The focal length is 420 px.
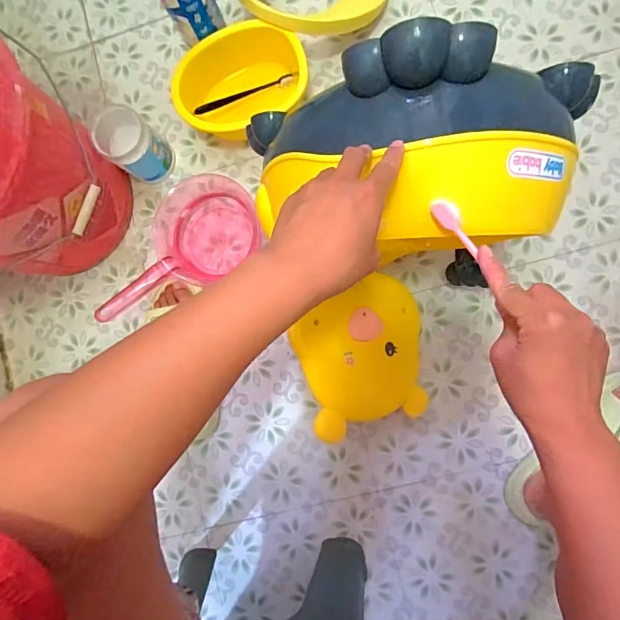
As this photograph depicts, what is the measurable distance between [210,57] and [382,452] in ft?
2.279

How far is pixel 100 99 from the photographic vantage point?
77.3 cm

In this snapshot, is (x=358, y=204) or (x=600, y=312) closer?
(x=358, y=204)

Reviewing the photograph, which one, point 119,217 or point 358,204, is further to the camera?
point 119,217

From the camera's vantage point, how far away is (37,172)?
0.518 meters

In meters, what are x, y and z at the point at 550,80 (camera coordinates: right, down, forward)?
(0.238, -0.228, 0.419)

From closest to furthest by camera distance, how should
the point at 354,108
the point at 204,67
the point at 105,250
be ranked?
the point at 354,108 → the point at 204,67 → the point at 105,250

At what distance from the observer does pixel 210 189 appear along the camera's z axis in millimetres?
739

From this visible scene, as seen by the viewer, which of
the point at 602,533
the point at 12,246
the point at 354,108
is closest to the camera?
the point at 602,533

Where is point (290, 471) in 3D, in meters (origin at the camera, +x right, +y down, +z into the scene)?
(-0.033, 0.275, 0.717)

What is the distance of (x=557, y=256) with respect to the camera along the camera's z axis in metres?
0.690

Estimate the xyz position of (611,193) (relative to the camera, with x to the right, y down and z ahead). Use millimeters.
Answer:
(491, -189, 686)

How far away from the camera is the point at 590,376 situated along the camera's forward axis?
11.21 inches

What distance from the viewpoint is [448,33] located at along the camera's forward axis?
0.328 meters

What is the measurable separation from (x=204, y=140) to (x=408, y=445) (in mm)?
639

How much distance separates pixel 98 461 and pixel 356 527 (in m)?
0.608

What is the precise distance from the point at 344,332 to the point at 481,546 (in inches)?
16.83

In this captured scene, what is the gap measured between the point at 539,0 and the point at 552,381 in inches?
29.81

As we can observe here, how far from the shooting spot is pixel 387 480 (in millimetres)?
703

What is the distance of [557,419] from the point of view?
27.3 centimetres

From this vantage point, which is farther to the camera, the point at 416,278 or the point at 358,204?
the point at 416,278

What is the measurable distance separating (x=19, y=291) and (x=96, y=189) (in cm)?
29.6

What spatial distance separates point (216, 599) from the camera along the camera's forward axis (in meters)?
0.727
